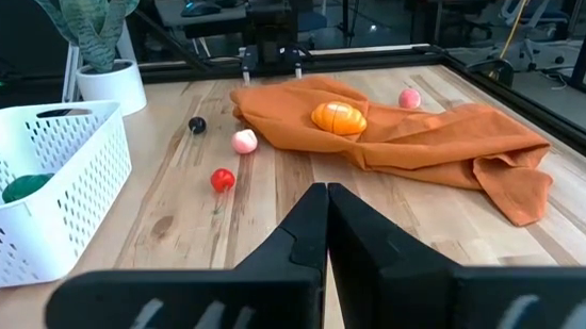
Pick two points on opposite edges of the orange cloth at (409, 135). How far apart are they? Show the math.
Physical span ~ 37.3 cm
Opposite edges: (258, 87), (551, 181)
Span in pixels = sqrt((551 - 258)**2 + (181 - 87)**2) = 308 px
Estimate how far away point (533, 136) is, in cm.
36.0
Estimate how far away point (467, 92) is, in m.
0.599
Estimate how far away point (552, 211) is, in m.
0.325
